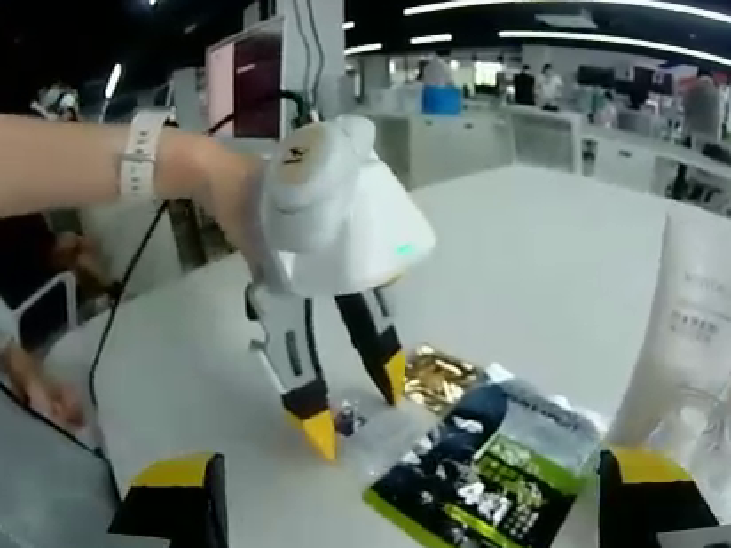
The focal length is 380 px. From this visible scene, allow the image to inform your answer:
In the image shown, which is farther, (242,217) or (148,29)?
(148,29)

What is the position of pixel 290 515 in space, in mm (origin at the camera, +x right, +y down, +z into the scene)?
(-53, 152, 201)

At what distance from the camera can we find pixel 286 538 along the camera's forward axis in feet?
0.612

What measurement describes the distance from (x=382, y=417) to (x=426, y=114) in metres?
2.980

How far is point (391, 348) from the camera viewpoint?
25.9 centimetres

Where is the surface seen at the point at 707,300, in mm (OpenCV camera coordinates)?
(134, 9, 103)

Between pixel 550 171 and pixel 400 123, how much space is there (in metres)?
2.595

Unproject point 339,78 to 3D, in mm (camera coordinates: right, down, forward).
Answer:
(-325, -2082, 3646)

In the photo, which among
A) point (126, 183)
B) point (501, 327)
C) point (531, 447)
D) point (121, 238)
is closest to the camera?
point (126, 183)

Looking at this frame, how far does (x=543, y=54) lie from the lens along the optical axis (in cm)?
380.1

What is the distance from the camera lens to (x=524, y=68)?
13.154 ft

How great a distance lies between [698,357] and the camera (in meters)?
0.108

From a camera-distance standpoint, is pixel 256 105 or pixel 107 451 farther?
pixel 256 105

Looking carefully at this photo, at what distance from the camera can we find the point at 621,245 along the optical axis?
1.658ft

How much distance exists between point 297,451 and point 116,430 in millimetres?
182

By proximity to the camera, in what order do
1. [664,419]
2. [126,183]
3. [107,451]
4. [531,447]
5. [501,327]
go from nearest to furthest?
1. [664,419]
2. [126,183]
3. [531,447]
4. [107,451]
5. [501,327]

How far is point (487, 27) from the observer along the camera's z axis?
3.953 meters

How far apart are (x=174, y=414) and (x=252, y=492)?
0.118 meters

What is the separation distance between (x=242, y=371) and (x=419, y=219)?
24.6 centimetres

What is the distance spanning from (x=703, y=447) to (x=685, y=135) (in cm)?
411.5

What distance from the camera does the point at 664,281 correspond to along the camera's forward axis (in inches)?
4.67

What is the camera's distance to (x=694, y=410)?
0.320ft
